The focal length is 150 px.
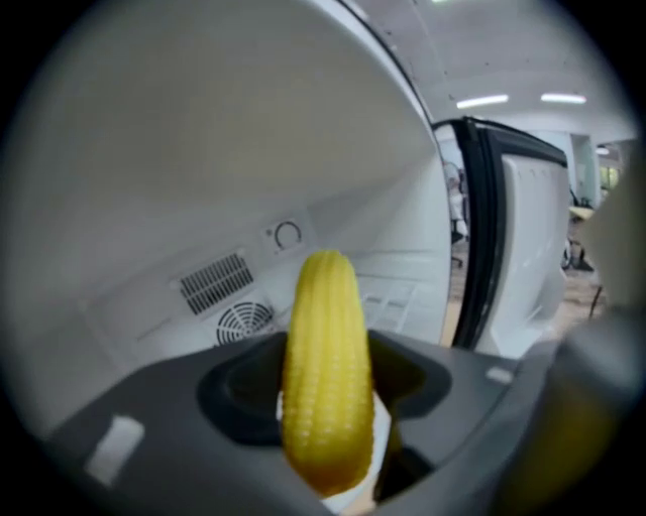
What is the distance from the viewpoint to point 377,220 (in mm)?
181

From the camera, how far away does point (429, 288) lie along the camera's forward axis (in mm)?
171

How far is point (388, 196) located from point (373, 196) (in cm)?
1.7

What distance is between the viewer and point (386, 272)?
205 millimetres

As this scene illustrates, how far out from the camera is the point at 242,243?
184 millimetres

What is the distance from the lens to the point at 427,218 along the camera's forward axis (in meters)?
0.14

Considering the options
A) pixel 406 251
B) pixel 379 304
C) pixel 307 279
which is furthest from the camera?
pixel 379 304

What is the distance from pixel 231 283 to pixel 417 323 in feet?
0.89

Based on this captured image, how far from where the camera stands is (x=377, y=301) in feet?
0.78

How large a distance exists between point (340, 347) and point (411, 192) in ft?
0.52

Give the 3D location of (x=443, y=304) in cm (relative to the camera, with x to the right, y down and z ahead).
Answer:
(15.7, 6.3, 16.6)

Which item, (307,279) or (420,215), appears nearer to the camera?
(307,279)

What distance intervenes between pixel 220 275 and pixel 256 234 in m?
0.07

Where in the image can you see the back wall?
(182, 181)

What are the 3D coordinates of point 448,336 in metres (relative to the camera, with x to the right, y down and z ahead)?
(0.185, 0.118, 0.175)

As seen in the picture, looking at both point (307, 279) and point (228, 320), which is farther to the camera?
point (228, 320)

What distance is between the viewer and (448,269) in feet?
0.49

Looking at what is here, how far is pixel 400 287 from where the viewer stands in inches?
7.23
